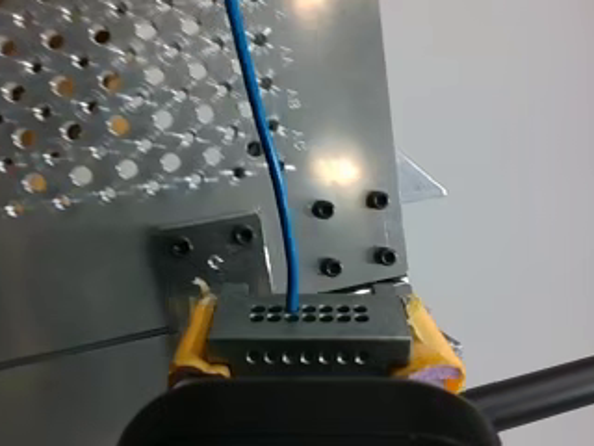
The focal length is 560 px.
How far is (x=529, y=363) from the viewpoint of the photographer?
0.363 meters

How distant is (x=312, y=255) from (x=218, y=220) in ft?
0.169

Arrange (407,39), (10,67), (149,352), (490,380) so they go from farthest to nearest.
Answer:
(490,380) > (407,39) > (149,352) > (10,67)

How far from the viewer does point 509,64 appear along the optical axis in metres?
0.322

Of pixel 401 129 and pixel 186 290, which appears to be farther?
pixel 401 129

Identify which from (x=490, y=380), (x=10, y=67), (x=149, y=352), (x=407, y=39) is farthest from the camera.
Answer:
(x=490, y=380)

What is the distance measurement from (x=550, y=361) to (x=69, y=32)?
0.339 meters

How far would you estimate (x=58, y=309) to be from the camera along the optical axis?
0.257m

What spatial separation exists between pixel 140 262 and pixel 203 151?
6.0 centimetres

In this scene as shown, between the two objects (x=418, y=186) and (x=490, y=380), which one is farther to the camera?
(x=490, y=380)

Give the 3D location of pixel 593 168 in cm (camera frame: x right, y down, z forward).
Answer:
(18.3, -3.4, 34.9)

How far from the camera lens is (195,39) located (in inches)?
10.20

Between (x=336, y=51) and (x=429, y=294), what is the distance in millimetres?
153

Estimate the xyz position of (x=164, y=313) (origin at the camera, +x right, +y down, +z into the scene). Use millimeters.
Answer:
(-64, 43, 268)

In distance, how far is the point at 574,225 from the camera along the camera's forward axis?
1.156 ft

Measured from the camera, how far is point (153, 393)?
0.887 ft

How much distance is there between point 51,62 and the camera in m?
0.247

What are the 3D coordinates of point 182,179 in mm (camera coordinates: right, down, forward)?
(-54, -21, 264)

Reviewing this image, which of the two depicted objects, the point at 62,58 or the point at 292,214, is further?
the point at 292,214

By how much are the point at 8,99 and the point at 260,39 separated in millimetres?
115

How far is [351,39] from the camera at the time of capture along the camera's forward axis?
0.276m

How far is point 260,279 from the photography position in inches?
10.70

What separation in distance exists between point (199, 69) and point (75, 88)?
0.181 feet
